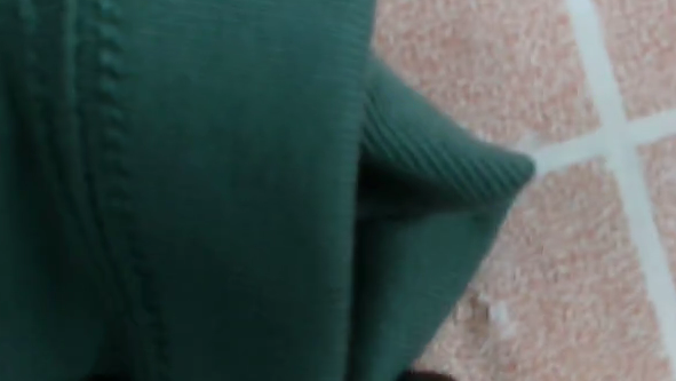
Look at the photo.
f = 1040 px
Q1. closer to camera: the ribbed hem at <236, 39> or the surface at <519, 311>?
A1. ribbed hem at <236, 39>

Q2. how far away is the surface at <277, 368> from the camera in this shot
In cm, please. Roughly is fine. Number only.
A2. 11

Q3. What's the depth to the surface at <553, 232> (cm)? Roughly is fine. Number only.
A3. 15

